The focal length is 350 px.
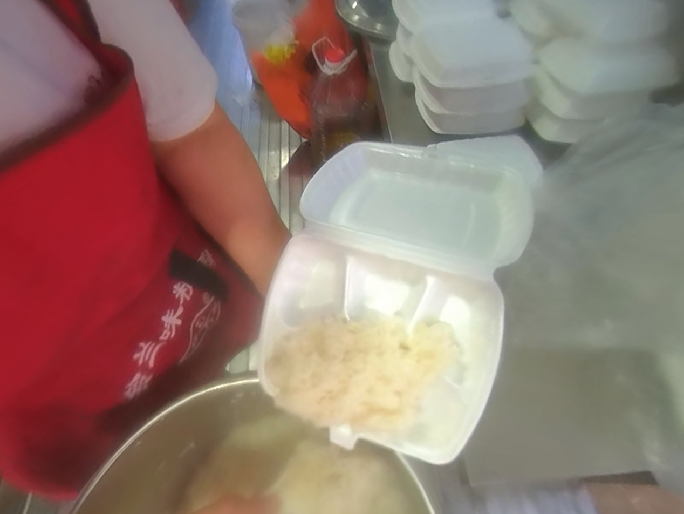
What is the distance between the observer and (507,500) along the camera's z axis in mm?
1048

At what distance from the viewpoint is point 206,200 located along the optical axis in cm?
35.8

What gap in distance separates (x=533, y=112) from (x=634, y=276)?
41.0 centimetres

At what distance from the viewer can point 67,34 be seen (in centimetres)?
18.1

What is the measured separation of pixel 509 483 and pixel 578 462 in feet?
2.225

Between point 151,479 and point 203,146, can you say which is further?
point 151,479

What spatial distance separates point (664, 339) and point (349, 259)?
370 millimetres

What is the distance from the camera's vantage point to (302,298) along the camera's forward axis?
0.359m

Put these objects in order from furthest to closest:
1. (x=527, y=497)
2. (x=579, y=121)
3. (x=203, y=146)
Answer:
1. (x=527, y=497)
2. (x=579, y=121)
3. (x=203, y=146)

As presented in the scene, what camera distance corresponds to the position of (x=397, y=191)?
0.449m

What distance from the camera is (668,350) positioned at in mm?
398

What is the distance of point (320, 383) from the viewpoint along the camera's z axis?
30.8 centimetres

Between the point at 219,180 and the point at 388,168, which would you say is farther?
the point at 388,168

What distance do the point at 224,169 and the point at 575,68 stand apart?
2.371 feet

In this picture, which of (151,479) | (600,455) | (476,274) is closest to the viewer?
(476,274)

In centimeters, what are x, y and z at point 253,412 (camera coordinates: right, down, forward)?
(-13.9, 24.4, 55.8)

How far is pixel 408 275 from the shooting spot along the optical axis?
1.045 ft

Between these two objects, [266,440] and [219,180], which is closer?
[219,180]

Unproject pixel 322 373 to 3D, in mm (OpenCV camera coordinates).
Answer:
(-17, 102, 309)

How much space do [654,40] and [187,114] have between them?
0.751 metres

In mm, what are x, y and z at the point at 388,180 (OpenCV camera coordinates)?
(58, -97, 449)

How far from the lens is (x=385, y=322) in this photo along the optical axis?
1.042 feet

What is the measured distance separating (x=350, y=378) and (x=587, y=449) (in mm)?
438
